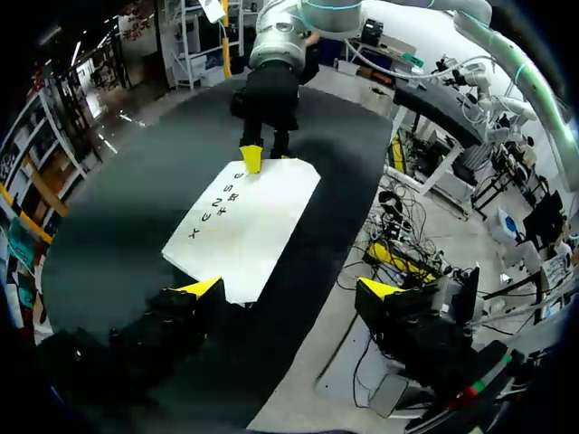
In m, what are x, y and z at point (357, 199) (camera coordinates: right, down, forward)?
(0.124, -0.025, 0.340)

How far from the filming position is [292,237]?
293 mm

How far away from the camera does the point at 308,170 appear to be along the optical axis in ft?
0.776

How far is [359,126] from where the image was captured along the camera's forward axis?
47.9 centimetres

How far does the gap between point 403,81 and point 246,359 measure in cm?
157.7

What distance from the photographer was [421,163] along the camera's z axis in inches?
56.65

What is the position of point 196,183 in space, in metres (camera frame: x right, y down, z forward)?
(-0.182, -0.055, 0.335)

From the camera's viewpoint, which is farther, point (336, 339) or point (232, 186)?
point (336, 339)

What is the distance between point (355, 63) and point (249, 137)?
14.272 feet

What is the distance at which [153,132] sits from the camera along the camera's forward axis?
1.417 ft

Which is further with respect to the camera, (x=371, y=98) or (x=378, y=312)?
(x=371, y=98)

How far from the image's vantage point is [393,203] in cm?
126.8

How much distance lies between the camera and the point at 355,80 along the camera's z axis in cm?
281.2

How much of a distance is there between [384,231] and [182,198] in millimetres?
1154

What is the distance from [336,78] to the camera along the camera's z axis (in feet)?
9.047

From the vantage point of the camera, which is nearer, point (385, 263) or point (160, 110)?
point (385, 263)

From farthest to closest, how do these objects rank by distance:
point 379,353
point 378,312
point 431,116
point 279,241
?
point 431,116 > point 379,353 > point 279,241 > point 378,312

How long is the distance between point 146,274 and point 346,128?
1.813 feet

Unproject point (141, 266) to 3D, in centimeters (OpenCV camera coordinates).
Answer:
(-25.5, 9.2, 24.3)

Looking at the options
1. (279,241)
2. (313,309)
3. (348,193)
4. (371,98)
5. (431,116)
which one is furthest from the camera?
(371,98)

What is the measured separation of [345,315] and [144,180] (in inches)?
39.28

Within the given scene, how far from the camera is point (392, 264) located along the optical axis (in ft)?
3.279

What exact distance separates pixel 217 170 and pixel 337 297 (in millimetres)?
856
